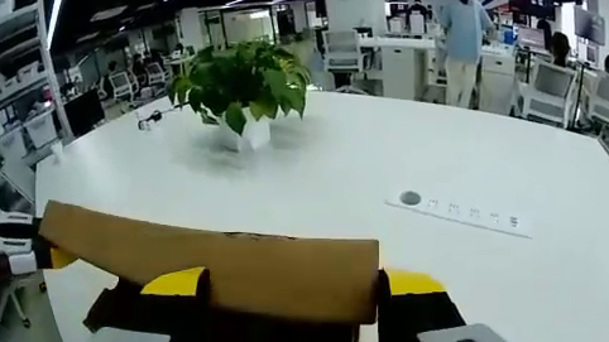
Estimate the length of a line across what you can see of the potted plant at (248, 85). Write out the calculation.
True span ≈ 25.2 cm
Opposite edges: (217, 124), (280, 48)
Span in the image = √((280 − 217)² + (124 − 48)²) = 99 px
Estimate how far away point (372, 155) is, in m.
0.612
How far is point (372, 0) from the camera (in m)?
4.501
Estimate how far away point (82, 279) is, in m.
0.347
